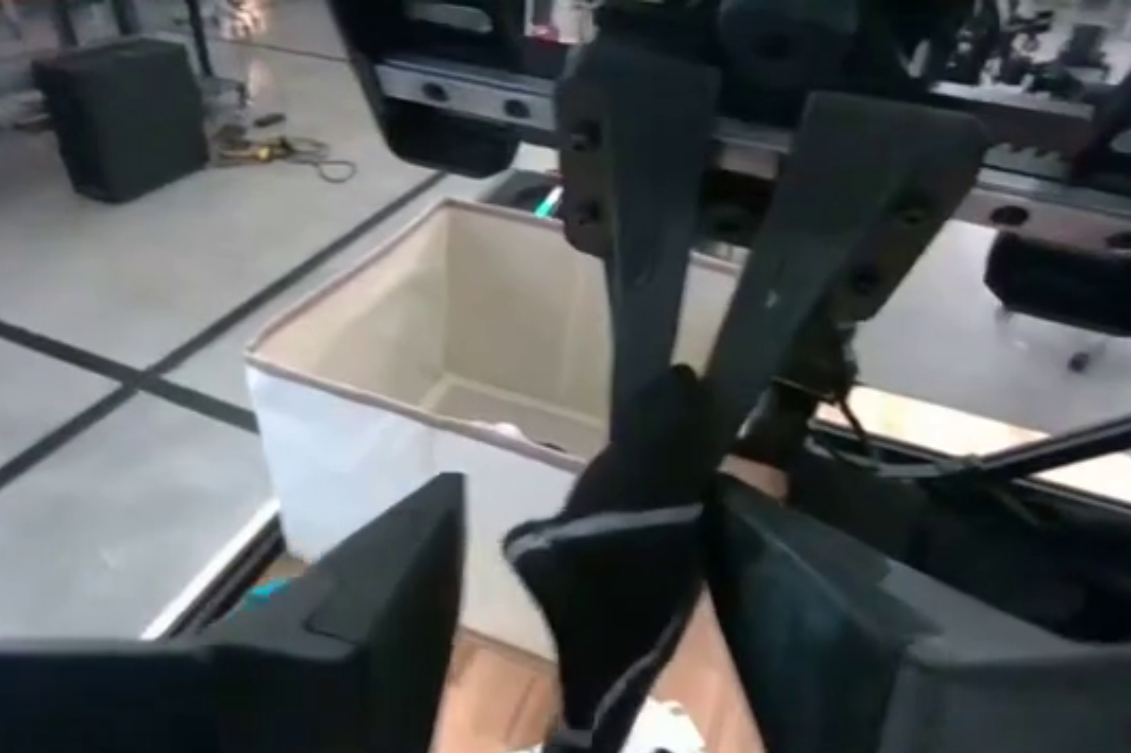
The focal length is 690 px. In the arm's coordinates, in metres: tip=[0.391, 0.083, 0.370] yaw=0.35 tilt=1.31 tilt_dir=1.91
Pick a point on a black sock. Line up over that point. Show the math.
Black sock: pixel (641, 529)
Going straight down, the gripper lands at: (592, 507)
Offset right in the picture: about 0.007 m
Offset up in the picture: about -0.006 m
Picture right, in the arm's axes = (cos(yaw), sin(yaw)) = (cos(0.35), sin(0.35)) = (0.939, 0.343)
Picture up, in the arm's axes = (-sin(yaw), cos(yaw)) = (-0.343, 0.939)
Move = offset right * picture right + offset up * picture up = 0.007 * (0.939, 0.343) + (-0.006) * (-0.343, 0.939) = (0.009, -0.003) m
Goal = tip + move = (0.391, 0.083) + (0.009, -0.003) = (0.400, 0.080) m
Distance to move = sqrt(0.009^2 + (-0.003)^2) = 0.009 m
Lined up already (within 0.02 m)? 0.009 < 0.02, so yes
